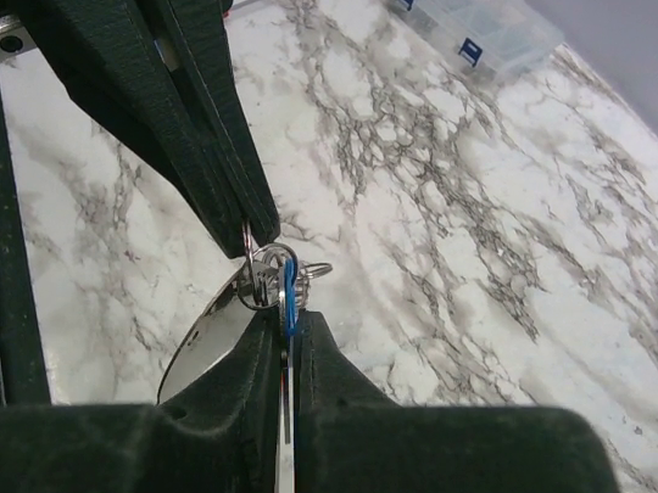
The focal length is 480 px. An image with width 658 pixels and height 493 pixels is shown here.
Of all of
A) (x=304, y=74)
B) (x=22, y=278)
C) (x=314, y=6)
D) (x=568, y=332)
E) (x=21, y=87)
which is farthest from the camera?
(x=314, y=6)

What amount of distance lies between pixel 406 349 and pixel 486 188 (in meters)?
0.21

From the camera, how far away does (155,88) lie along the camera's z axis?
0.10 m

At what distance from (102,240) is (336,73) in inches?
12.70

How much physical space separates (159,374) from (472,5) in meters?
0.57

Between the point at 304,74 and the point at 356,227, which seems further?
the point at 304,74

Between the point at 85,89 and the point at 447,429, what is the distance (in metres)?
0.15

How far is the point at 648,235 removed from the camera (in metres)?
0.51

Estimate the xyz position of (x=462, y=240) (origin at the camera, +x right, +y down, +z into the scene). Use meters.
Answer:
(0.127, -0.006, 0.460)

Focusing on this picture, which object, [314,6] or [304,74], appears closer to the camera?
[304,74]

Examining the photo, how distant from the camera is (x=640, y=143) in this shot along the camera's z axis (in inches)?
23.47

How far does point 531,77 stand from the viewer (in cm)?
62.5

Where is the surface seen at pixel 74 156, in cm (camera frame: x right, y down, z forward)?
(-23.2, -8.2, 42.7)

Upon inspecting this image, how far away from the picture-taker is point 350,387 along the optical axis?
0.08 meters

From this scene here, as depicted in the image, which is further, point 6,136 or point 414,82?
point 414,82

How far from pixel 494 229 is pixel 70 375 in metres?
0.39

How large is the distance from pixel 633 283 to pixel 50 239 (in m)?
0.54

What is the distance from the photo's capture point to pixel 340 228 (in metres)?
0.44

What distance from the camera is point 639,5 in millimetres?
605

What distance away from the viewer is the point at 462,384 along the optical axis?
0.38 m

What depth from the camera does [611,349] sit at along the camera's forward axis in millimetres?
427

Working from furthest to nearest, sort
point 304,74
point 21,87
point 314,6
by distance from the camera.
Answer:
point 314,6
point 304,74
point 21,87

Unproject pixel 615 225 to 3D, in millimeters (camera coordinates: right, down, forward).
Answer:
(303, -22, 511)
